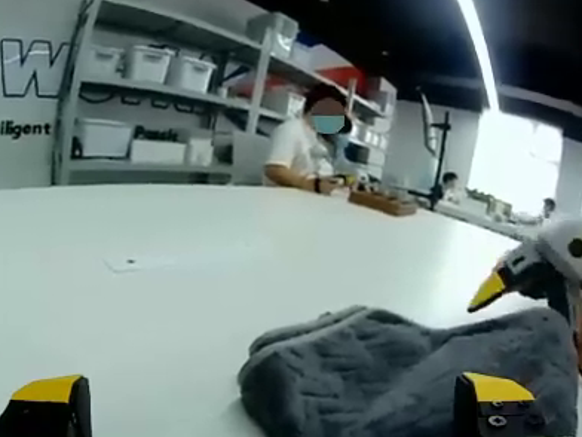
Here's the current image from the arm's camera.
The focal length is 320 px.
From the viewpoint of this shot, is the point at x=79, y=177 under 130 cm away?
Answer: No
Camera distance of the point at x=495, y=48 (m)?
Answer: Roughly 3.241 m from the viewpoint.
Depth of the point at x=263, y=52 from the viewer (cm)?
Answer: Approximately 249.1 cm.
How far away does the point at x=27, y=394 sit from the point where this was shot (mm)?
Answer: Approximately 65 mm.
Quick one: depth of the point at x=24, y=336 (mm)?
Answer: Approximately 179 mm.
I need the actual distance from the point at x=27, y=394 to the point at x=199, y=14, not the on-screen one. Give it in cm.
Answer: Best guess: 329.3 cm.
